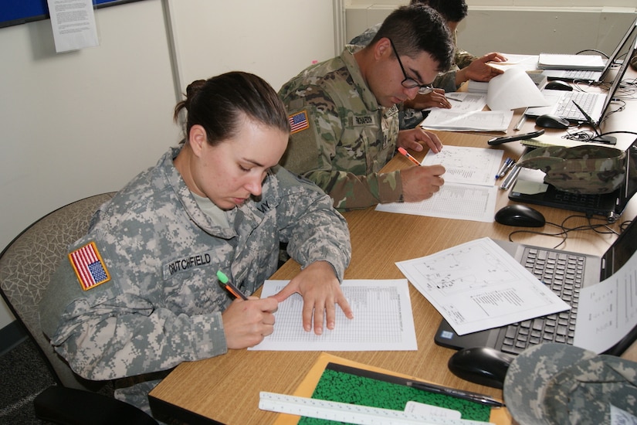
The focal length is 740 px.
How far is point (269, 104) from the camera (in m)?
1.242
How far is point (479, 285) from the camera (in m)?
1.289
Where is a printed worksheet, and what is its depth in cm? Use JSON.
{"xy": [479, 287], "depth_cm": 128.3}
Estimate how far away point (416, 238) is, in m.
1.474
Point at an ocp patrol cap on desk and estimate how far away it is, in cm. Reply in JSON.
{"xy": [579, 167], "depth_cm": 151.4}
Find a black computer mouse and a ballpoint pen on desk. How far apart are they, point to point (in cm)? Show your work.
Black computer mouse: at (481, 365), depth ≈ 109.4 cm
Ballpoint pen on desk: at (456, 393), depth ≈ 107.0 cm
Difference across the image ≈ 5.4 cm
Depth difference = 109.4 - 107.0 = 2.4 cm
Total distance = √(difference across the image² + depth difference²) = √(5.4² + 2.4²) = 5.9 cm
